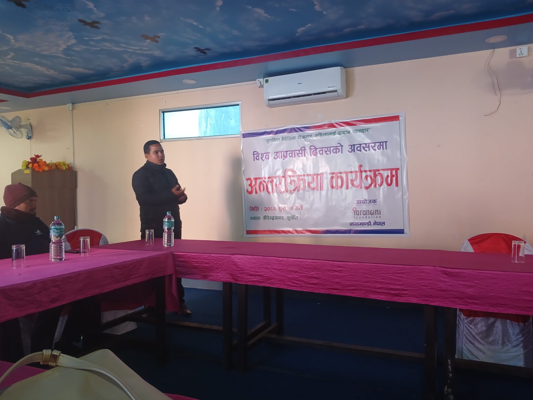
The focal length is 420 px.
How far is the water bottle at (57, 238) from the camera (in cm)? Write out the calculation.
Edges: (57, 215), (56, 261)
True size ≈ 27.4 cm
Size in pixels = sqrt((57 - 56)^2 + (261 - 215)^2) = 46 px
Depth = focal length * true size / size in pixels = 420 * 27.4 / 46 = 250.2 cm
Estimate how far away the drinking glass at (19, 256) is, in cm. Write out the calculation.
Edges: (18, 244), (18, 268)
True size ≈ 12.9 cm
Size in pixels = 268 - 244 = 24 px
Depth = focal length * true size / size in pixels = 420 * 12.9 / 24 = 225.8 cm
